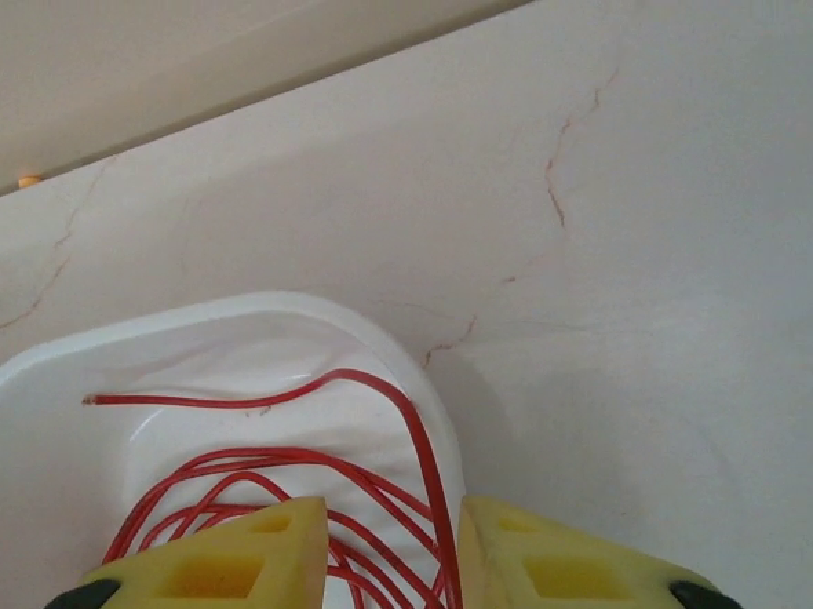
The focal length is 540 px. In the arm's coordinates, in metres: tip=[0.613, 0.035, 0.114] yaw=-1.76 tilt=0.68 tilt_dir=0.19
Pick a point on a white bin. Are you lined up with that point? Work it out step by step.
White bin: pixel (223, 306)
Going straight down, the gripper lands at: (428, 502)
Offset right in the picture ~ -0.054 m
Offset up in the picture ~ 0.047 m
Picture right, in the arm's axes = (cos(yaw), sin(yaw)) = (cos(-1.76), sin(-1.76)) = (-0.188, -0.982)
Picture up, in the arm's axes = (-sin(yaw), cos(yaw)) = (0.982, -0.188)
Move = offset right * picture right + offset up * picture up = -0.054 * (-0.188, -0.982) + 0.047 * (0.982, -0.188) = (0.056, 0.044) m
New position = tip + move = (0.613, 0.035) + (0.056, 0.044) = (0.669, 0.079) m
Length of the move = sqrt(0.056**2 + 0.044**2) = 0.071 m
Lined up (within 0.02 m)? 0.071 >= 0.02, so no
